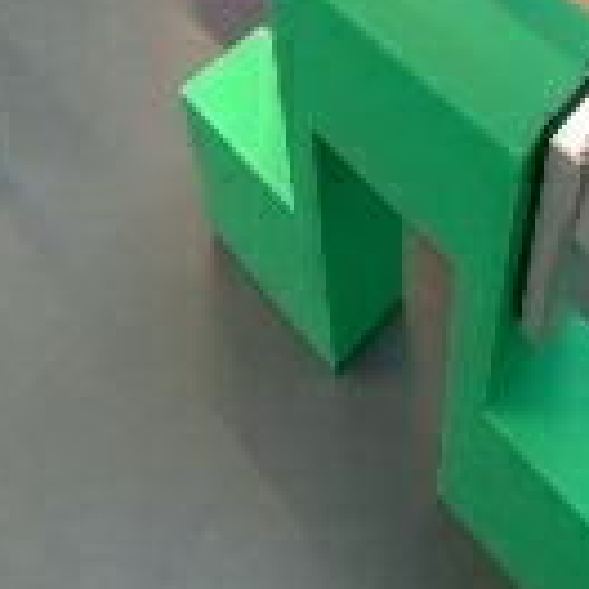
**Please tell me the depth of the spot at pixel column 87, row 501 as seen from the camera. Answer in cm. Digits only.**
19.7

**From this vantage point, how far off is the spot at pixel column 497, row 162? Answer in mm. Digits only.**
107

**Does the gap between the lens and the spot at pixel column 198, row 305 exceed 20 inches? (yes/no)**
no

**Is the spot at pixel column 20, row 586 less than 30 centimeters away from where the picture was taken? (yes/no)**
yes

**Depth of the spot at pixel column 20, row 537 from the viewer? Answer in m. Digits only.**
0.195

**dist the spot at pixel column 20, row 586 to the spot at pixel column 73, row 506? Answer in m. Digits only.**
0.019

